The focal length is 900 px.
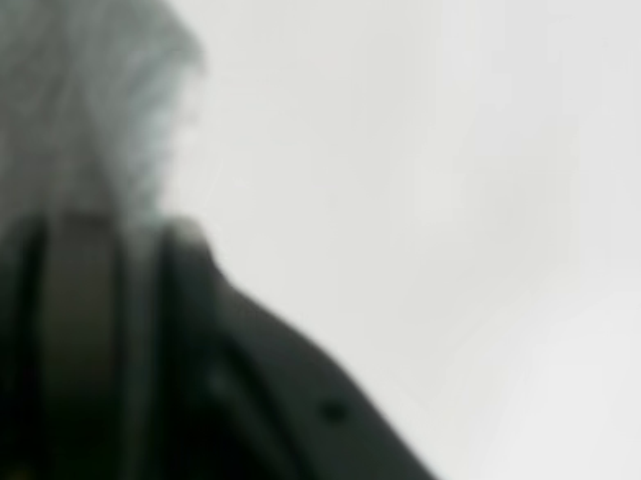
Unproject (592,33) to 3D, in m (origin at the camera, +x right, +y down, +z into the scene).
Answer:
(0.057, -0.044, 0.217)

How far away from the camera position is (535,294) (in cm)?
21.0

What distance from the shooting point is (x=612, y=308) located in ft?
0.698

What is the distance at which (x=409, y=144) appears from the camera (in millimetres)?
208

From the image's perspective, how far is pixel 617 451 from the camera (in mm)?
209

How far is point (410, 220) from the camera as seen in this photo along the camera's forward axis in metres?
0.207

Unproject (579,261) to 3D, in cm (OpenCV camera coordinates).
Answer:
(5.4, 0.5, 21.2)

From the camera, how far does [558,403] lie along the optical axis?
0.208m

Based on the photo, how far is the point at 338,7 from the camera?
0.207 metres

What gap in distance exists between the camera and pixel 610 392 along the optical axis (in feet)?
0.691

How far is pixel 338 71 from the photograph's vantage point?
0.206 metres

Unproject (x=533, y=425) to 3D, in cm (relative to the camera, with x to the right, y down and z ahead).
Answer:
(4.5, 4.1, 20.6)
